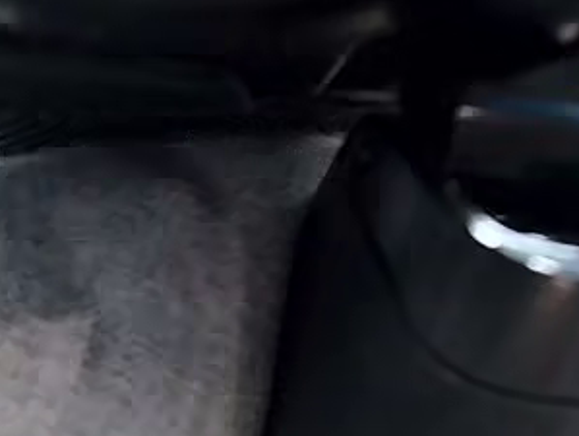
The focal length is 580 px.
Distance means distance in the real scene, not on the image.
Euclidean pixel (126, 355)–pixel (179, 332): 0.6 cm
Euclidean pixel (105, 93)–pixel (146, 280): 2.0 cm
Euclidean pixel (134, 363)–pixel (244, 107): 3.0 cm
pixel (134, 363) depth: 5.7 cm
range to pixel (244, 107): 6.5 cm
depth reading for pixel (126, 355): 5.7 cm
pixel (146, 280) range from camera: 6.0 cm
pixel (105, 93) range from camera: 6.1 cm
